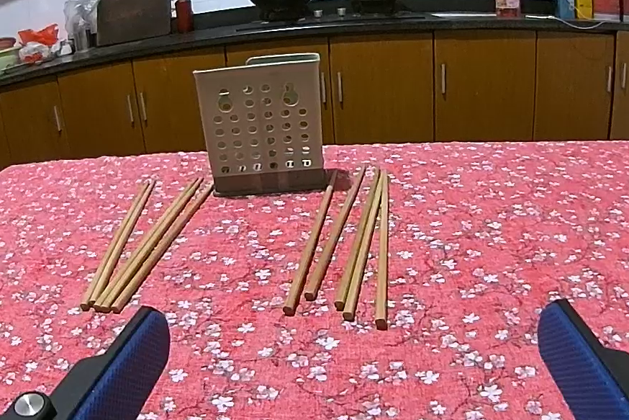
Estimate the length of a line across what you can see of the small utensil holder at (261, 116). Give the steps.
True size ≈ 12.5 cm
Opposite edges: (204, 130), (321, 120)
Size in the image = √((321 - 204)² + (130 - 120)²) = 117 px
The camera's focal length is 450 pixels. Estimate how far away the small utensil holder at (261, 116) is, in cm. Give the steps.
Distance = focal length × true size / size in the image = 450 × 12.5 / 117 = 48.1 cm
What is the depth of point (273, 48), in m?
1.507
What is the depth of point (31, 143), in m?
1.564
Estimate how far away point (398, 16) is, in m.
1.607
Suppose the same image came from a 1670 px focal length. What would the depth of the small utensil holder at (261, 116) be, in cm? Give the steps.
Distance = focal length × true size / size in the image = 1670 × 12.5 / 117 = 178.4 cm
